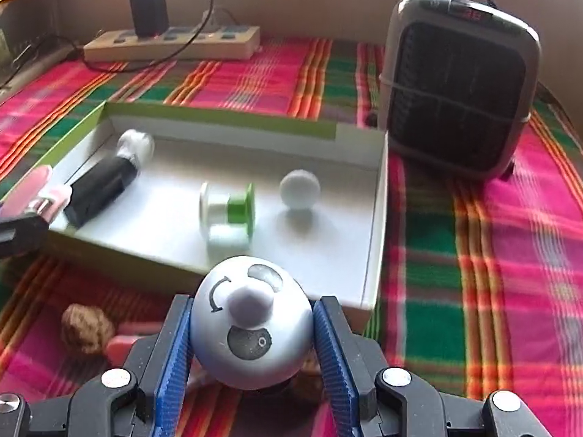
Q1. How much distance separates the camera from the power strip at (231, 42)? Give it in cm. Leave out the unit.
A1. 43.6

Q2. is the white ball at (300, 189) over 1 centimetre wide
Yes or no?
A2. Yes

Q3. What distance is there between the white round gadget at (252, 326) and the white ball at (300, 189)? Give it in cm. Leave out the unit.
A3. 14.2

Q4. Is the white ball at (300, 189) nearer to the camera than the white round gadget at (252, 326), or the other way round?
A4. white round gadget

